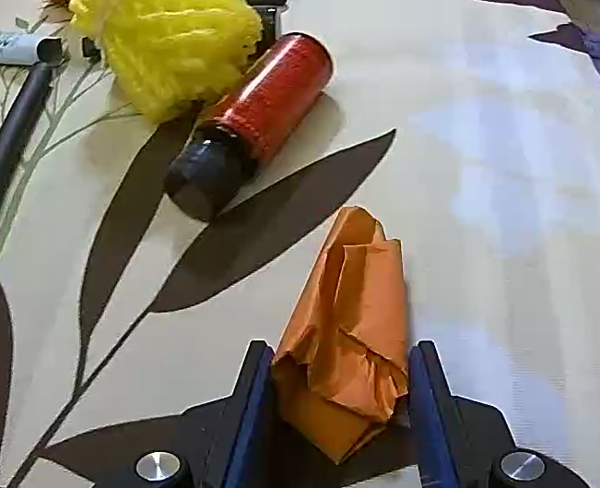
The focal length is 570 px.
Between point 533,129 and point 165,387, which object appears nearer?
point 165,387

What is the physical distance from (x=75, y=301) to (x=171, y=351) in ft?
0.117

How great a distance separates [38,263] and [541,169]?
15.8cm

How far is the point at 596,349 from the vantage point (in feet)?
0.407

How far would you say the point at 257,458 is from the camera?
3.71 inches

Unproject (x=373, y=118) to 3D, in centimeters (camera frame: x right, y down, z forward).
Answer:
(2.4, -4.2, 18.6)

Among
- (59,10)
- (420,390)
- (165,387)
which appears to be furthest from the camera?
(59,10)

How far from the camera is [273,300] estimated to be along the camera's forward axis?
146 millimetres

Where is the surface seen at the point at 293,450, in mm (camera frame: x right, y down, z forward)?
(-2, 45, 120)

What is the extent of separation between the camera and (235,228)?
16.3cm

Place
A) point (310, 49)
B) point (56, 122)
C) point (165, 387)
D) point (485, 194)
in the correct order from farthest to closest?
point (56, 122) → point (310, 49) → point (485, 194) → point (165, 387)

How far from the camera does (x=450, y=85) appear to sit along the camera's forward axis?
193 mm

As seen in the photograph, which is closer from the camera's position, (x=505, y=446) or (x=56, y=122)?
(x=505, y=446)

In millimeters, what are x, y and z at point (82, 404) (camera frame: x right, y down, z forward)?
(-55, 40, 132)

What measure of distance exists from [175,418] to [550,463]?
8.5 centimetres

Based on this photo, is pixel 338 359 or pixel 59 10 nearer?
pixel 338 359

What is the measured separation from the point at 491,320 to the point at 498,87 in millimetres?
97

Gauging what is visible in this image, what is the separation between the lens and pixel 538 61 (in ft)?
0.648

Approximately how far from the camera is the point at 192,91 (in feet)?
0.577

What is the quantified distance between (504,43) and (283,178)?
0.361 ft

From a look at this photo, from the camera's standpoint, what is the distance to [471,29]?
0.216 meters

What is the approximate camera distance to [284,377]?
0.116 m

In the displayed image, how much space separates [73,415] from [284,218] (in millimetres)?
80
